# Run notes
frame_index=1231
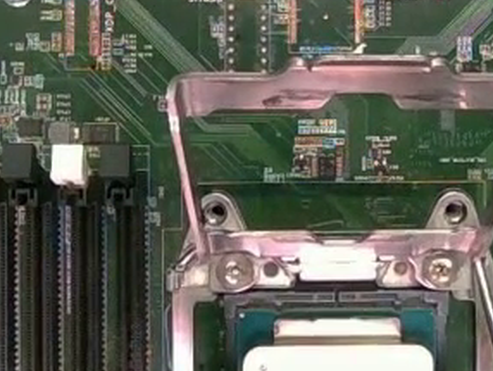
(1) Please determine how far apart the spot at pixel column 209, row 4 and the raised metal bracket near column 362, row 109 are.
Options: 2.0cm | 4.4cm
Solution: 4.4cm
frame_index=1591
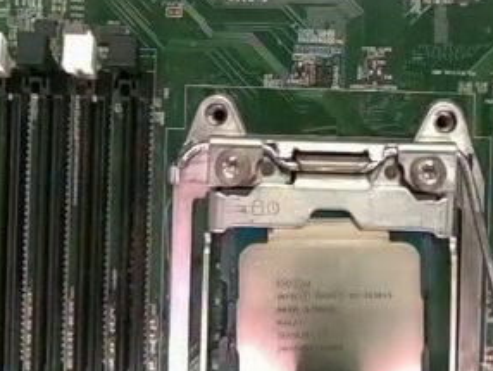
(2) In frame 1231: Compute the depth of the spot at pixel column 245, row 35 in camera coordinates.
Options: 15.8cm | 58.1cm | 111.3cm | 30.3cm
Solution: 15.8cm
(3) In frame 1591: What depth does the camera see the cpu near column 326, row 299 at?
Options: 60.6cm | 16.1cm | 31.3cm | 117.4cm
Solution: 16.1cm
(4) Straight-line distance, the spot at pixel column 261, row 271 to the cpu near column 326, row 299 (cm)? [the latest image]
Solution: 1.7cm
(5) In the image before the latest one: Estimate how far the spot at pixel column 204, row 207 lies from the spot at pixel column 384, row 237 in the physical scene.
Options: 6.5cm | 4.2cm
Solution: 4.2cm
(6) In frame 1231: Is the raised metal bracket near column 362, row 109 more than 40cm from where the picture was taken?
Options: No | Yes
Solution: No
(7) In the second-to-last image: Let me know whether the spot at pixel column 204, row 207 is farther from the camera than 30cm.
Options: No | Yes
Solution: No
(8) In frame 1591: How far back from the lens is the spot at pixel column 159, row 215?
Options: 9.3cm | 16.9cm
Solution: 16.9cm
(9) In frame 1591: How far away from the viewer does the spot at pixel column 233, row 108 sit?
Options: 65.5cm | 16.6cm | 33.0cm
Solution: 16.6cm
